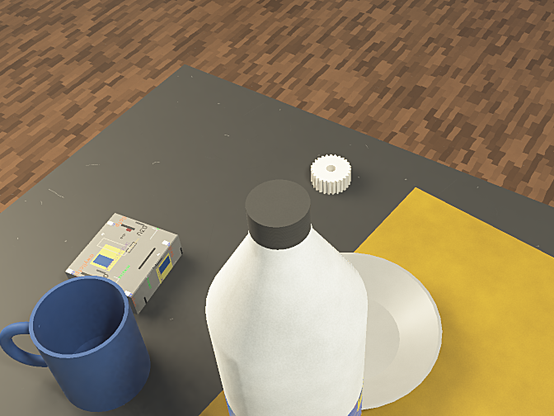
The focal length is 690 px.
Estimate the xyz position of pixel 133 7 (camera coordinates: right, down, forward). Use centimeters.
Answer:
(-49.8, -69.4, 242.4)

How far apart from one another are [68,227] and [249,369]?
445 mm

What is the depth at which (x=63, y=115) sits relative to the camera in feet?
6.697

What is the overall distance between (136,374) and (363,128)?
1.434 meters

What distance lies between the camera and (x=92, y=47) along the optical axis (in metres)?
2.272

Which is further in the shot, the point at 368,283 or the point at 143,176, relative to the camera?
the point at 143,176

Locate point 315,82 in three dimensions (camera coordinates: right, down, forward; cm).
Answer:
(11.6, -37.7, 208.0)

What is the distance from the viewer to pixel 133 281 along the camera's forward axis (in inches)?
25.53

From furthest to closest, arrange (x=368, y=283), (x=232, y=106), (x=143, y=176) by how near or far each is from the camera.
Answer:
(x=232, y=106), (x=143, y=176), (x=368, y=283)

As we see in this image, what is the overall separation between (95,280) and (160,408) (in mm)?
123

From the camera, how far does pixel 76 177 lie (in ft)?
2.598

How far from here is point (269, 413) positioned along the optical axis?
380mm

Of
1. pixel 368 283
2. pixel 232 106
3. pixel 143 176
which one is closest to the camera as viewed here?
pixel 368 283

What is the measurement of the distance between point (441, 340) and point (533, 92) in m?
1.595

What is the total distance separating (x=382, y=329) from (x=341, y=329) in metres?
0.286

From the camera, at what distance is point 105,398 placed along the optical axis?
22.81 inches

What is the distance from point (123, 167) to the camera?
0.797m

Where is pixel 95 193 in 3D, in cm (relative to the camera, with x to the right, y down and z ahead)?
(-20.0, -1.6, 77.2)

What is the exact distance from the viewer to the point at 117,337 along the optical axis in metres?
0.542

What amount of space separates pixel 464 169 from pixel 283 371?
5.053 ft

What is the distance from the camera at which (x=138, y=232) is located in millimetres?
690
